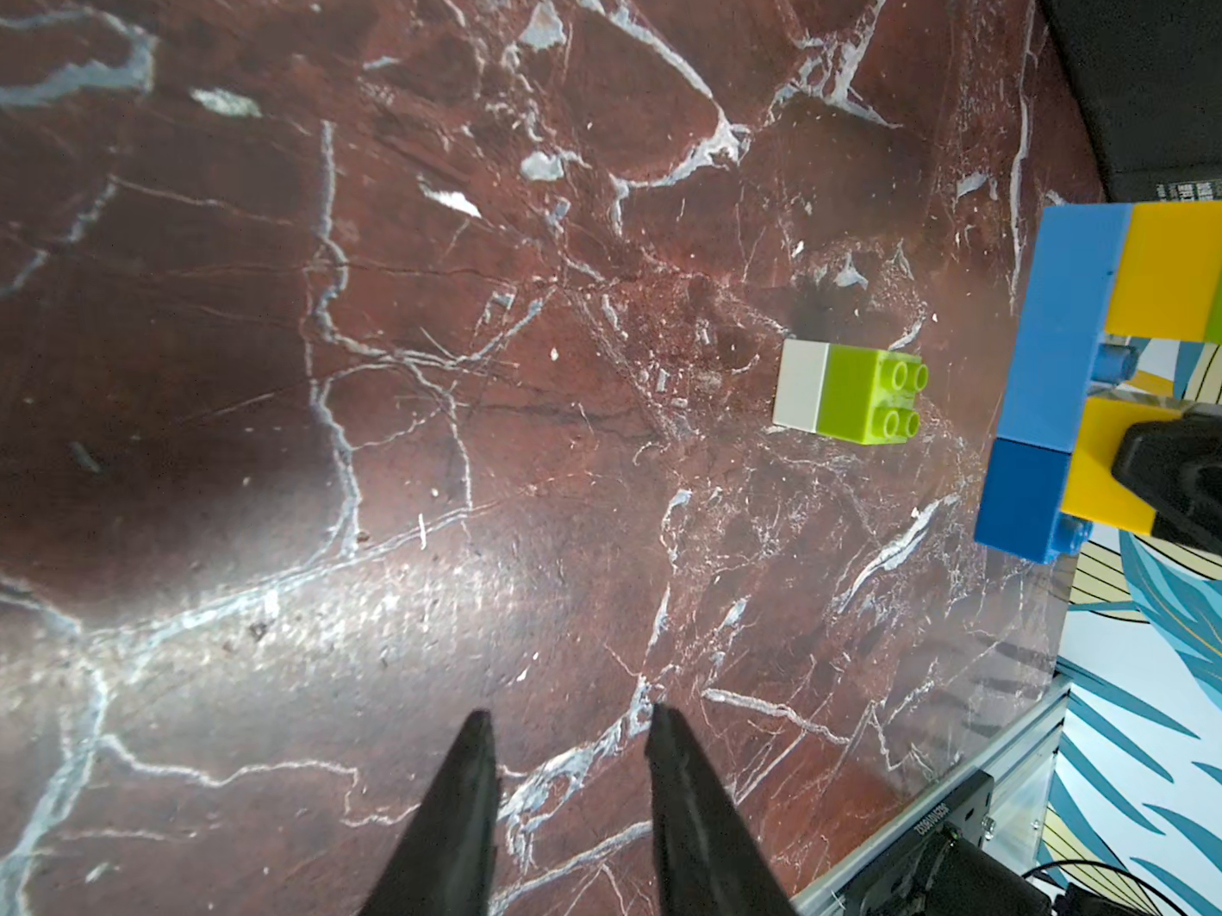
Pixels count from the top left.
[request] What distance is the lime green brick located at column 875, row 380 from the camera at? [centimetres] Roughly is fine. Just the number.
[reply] 20
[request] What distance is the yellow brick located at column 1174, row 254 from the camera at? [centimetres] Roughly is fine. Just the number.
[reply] 15
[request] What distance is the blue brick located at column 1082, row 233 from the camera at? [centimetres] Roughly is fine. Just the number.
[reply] 16
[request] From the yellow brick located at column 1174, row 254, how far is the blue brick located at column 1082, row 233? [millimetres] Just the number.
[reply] 20
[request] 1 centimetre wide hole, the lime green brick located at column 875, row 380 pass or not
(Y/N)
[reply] N
